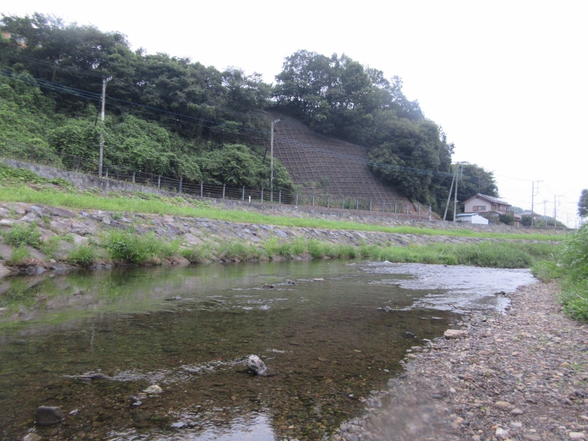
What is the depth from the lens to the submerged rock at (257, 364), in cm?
313.3
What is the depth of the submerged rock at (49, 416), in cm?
225.0
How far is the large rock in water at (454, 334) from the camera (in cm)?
432.0
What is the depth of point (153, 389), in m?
2.705
